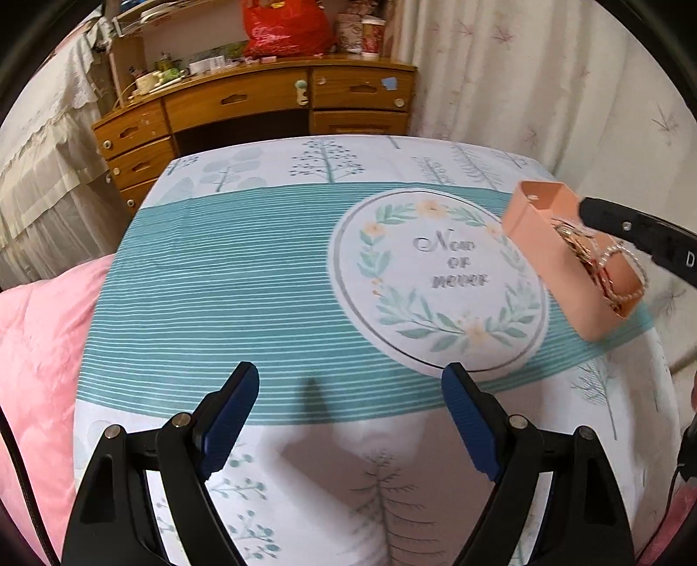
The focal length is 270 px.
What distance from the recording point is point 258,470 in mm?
121

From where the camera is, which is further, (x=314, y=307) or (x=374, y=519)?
(x=314, y=307)

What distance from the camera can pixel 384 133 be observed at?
2.707 feet

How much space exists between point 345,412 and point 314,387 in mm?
24

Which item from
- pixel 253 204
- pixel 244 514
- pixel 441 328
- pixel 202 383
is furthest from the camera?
pixel 253 204

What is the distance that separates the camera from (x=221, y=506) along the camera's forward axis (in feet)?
0.345

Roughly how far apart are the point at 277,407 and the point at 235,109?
2.937ft

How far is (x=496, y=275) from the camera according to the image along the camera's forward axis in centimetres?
20.7

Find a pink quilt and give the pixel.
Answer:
(39,348)

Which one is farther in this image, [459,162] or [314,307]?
[459,162]

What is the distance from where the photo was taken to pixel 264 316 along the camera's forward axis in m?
0.177

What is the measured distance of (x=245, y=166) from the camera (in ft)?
0.950

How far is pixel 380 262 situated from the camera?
8.15 inches

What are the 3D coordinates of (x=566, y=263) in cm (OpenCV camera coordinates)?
(19.1, -2.8, 17.5)

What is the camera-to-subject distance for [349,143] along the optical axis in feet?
1.075

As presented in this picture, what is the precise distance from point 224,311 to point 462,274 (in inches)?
7.33

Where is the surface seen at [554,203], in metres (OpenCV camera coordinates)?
(0.279, -0.124, 0.265)

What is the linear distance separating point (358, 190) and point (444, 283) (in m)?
0.133
